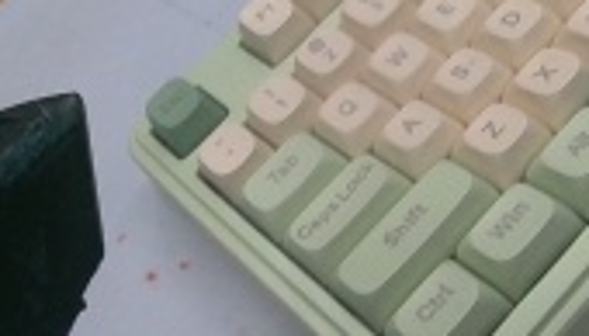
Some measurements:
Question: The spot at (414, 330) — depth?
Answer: Approximately 15.0 cm.

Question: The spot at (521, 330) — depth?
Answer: Approximately 14.7 cm.

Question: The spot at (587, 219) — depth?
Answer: Approximately 15.6 cm.

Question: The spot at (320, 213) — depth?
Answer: Approximately 17.8 cm.

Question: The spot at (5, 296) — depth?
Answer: Approximately 7.9 cm.

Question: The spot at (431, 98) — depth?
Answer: Approximately 18.8 cm.

